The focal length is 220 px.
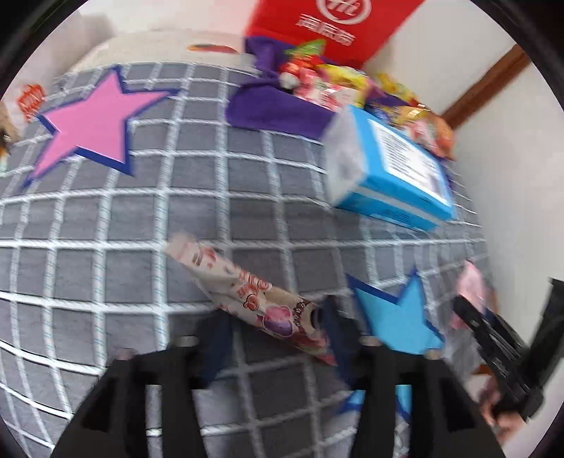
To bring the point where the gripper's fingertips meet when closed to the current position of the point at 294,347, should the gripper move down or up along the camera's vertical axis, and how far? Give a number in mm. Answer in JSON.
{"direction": "down", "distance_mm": 31}

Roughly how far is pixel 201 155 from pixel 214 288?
107 mm

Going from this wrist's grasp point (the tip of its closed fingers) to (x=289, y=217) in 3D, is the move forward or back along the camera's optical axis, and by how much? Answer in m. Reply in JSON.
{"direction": "forward", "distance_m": 0.032}

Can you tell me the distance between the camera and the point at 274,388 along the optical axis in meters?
0.11

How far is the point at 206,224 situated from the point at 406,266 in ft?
0.64

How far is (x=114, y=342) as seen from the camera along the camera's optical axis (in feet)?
0.29

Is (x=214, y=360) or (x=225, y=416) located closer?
(x=214, y=360)

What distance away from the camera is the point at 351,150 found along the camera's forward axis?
15.6cm

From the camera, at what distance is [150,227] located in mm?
121

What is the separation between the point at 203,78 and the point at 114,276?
0.23 m

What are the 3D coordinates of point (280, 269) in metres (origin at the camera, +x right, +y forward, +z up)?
(0.001, 0.146, -0.017)

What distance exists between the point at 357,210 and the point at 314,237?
0.05 m

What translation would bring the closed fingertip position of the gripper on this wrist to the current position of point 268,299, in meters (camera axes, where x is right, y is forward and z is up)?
(-0.005, -0.022, 0.007)

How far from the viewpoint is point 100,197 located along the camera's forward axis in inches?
4.35

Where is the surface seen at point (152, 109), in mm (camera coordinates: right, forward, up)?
(-118, 148, 127)

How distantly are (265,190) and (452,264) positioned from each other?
11.56 inches

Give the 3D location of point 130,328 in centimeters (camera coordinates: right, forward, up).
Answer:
(-8.5, 9.7, -4.8)

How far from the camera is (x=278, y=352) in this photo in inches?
4.84

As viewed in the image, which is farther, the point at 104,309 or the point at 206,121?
the point at 206,121

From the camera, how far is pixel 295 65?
184mm

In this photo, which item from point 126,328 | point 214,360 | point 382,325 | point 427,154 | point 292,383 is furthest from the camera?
point 427,154

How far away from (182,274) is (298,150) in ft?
0.50

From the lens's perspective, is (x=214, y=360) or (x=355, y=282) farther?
(x=355, y=282)

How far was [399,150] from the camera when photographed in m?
0.16

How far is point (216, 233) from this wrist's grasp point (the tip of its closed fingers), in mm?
59

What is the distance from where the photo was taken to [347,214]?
0.19 meters

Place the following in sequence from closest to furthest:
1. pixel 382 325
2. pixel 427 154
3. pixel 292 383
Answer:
pixel 292 383, pixel 382 325, pixel 427 154
